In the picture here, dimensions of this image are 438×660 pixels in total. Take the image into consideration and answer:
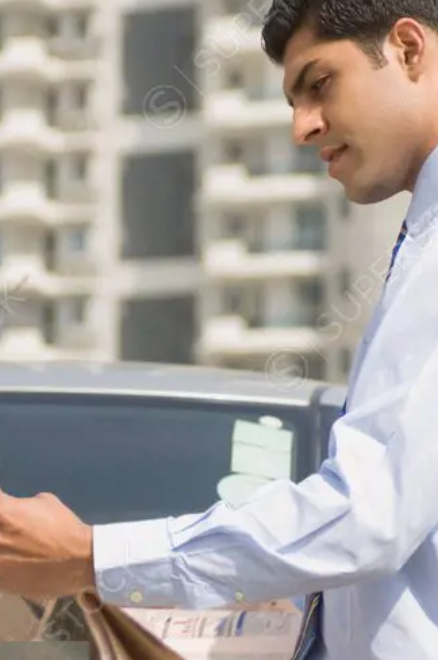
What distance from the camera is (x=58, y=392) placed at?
684 centimetres

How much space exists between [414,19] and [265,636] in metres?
0.98

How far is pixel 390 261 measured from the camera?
4.54 m

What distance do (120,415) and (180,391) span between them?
14 cm

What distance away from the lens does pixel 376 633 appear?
13.9 feet

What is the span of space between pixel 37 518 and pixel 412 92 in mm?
663

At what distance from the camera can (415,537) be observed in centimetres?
405

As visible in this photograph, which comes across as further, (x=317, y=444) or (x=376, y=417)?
(x=317, y=444)

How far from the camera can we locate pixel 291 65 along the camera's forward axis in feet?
15.1

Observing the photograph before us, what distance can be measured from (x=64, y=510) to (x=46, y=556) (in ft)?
0.27

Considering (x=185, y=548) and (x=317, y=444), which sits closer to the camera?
(x=185, y=548)

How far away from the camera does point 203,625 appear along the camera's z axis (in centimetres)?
507

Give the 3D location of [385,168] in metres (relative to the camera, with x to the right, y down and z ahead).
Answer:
(0.18, -0.18, 4.50)

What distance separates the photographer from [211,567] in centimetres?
409

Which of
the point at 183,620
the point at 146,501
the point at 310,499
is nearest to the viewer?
the point at 310,499

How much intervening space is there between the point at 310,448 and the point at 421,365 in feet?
8.03

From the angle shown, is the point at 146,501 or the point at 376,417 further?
the point at 146,501

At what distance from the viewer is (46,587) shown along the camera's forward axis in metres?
4.23

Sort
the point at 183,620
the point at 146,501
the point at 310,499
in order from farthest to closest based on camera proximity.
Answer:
the point at 146,501 → the point at 183,620 → the point at 310,499

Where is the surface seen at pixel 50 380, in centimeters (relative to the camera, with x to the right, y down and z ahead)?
(-29, 9, 699)

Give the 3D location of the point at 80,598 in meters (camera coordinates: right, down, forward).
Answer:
(-0.15, 0.28, 4.33)

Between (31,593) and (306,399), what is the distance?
101 inches

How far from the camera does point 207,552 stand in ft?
13.4
